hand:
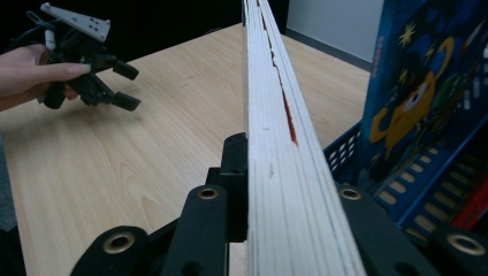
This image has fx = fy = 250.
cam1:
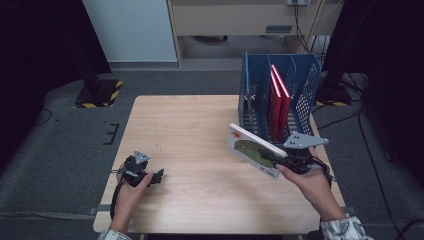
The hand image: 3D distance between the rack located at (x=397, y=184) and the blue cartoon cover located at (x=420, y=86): 0.140 metres
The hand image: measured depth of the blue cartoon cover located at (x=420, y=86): 0.224 metres
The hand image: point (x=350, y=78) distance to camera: 0.482 metres
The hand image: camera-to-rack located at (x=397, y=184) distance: 0.311 metres
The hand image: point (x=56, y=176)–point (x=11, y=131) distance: 0.152 metres
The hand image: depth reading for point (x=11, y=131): 0.403 metres
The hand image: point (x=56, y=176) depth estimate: 0.337 metres
